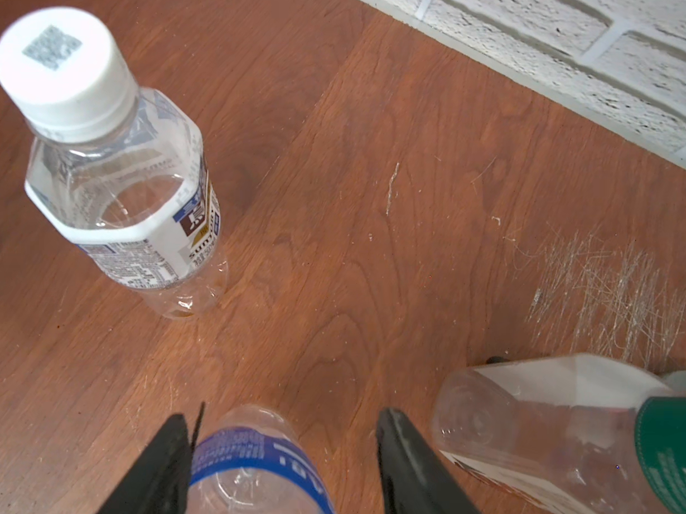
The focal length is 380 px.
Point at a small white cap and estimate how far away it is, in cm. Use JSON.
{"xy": [63, 73], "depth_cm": 9.1}
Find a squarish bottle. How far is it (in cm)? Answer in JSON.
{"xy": [119, 180], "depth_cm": 11.5}
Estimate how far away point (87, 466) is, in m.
0.24
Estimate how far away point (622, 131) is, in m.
0.41
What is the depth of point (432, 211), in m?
0.33
